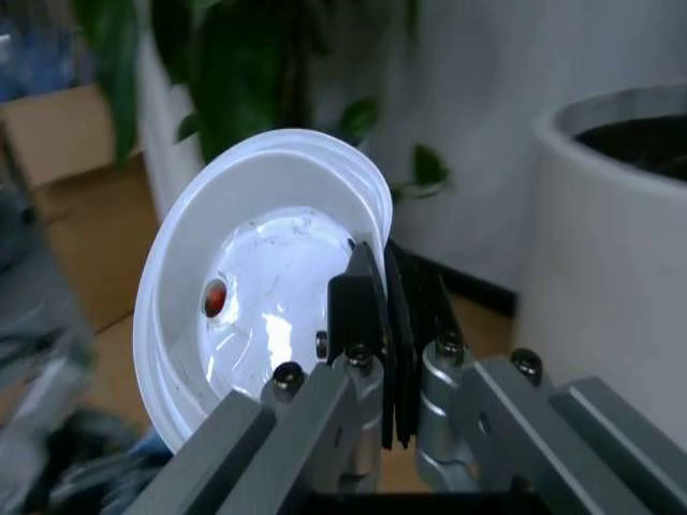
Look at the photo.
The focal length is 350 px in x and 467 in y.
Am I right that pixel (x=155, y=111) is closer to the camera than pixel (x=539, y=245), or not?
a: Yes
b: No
b
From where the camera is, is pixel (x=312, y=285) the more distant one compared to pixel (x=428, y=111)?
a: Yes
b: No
b
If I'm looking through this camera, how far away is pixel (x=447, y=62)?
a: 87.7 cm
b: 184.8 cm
a
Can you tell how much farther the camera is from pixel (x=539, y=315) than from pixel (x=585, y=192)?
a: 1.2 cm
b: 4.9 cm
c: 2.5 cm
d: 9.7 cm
d
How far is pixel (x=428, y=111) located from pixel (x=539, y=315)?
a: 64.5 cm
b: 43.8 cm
a
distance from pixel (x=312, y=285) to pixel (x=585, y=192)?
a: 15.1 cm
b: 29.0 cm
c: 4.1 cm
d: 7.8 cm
b
